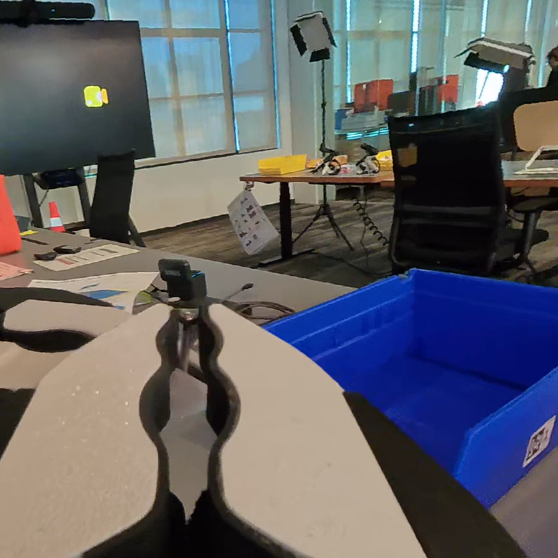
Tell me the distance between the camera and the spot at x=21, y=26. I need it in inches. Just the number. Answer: 128.1
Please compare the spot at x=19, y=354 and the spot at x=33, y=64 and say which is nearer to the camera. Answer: spot at x=19, y=354
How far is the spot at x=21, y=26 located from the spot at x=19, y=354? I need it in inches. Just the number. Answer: 153.9
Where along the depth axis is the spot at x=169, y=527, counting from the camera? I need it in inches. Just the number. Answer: 12.9
